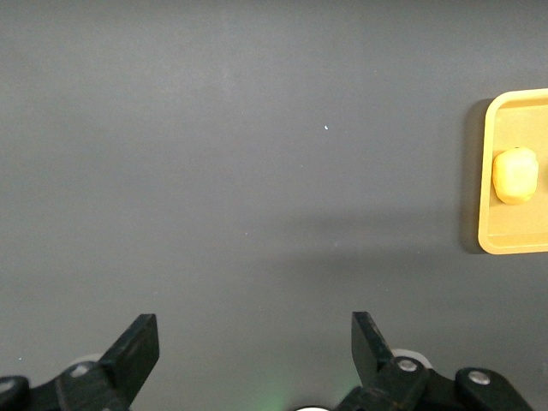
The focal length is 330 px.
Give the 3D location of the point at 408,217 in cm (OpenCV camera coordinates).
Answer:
(22.9, 1.4, 57.4)

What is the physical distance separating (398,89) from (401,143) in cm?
8.5

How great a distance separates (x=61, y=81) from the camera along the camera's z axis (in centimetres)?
53.6

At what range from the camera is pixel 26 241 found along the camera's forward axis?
60.0cm

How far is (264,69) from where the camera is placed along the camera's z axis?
1.722 ft

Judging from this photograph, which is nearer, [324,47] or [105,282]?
[324,47]

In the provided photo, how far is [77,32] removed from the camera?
1.702 ft

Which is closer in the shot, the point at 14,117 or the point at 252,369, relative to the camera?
the point at 14,117

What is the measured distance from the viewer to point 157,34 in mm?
517

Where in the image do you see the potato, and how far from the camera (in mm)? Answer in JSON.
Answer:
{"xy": [515, 175], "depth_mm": 507}

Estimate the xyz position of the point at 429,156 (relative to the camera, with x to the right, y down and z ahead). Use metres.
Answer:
(0.254, -0.088, 0.550)

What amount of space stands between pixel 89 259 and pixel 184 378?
0.978ft

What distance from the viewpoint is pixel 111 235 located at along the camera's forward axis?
0.594m

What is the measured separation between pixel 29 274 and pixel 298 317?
510mm

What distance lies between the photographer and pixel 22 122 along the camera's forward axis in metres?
0.552

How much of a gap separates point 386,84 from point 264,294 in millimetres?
416

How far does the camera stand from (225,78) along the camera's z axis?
52.9 centimetres
